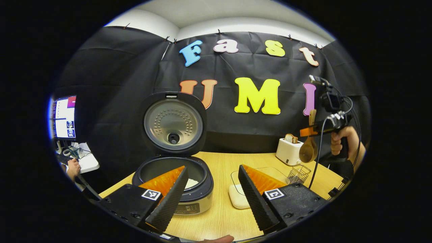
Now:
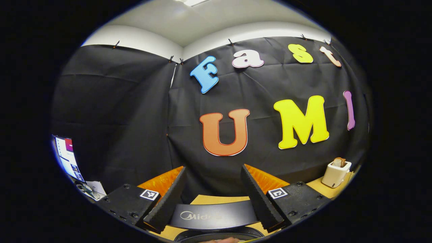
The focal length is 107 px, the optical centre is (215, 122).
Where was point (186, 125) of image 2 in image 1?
[169, 88]
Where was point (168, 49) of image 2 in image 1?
[166, 30]
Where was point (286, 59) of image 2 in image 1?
[258, 50]
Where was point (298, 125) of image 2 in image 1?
[251, 96]
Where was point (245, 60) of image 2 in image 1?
[224, 46]
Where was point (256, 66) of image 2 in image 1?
[231, 52]
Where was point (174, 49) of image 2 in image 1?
[171, 30]
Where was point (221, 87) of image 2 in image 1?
[201, 64]
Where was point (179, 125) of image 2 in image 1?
[163, 88]
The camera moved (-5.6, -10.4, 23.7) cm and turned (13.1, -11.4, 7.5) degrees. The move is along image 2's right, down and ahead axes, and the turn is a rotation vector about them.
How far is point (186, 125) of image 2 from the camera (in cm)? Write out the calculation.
In image 1: (169, 88)
Lens distortion: too large to triangulate
Estimated depth ~ 66.5 cm
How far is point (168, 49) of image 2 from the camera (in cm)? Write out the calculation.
In image 1: (166, 30)
Lens distortion: too large to triangulate
Estimated depth ~ 85.4 cm
